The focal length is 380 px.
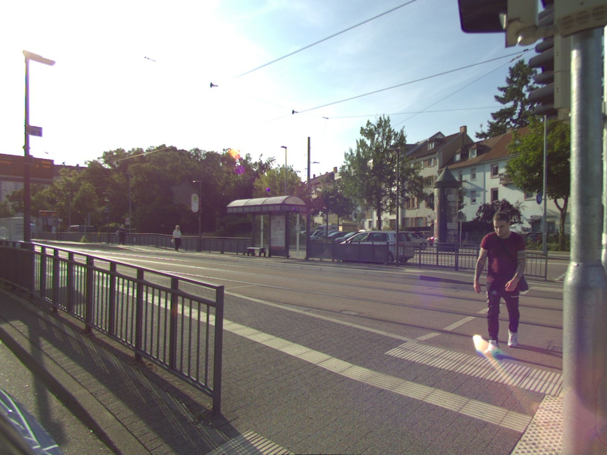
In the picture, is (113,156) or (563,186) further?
(113,156)

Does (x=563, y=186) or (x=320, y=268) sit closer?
(x=320, y=268)

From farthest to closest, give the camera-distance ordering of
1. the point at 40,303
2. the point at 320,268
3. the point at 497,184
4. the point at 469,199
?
the point at 469,199 → the point at 497,184 → the point at 320,268 → the point at 40,303

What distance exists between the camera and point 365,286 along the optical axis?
402 inches

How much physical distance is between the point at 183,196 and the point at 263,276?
36.0 m

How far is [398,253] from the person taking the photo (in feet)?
48.6

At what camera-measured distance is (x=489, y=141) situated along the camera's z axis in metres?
50.3

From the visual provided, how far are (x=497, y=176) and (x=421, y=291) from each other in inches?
1648

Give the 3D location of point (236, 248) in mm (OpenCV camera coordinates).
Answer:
(-3895, 1231, 22340)

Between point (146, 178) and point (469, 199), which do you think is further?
point (469, 199)

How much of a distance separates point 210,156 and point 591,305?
140ft

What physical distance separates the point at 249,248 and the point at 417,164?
4431 cm

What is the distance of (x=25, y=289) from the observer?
272 inches

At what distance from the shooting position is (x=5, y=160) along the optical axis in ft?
37.9

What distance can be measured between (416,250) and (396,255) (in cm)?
206

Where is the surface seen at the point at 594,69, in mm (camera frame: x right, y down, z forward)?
(1168, -614, 1465)

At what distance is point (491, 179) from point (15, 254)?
1896 inches

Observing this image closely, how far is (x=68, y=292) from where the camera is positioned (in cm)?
734

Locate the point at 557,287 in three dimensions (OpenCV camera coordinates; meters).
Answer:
(6.59, 1.50, 9.53)

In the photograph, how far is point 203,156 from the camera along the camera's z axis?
1827 inches

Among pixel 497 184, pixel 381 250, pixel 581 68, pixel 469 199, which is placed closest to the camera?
pixel 581 68

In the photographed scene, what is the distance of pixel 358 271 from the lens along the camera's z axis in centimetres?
1279

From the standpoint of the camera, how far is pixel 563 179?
26.3m
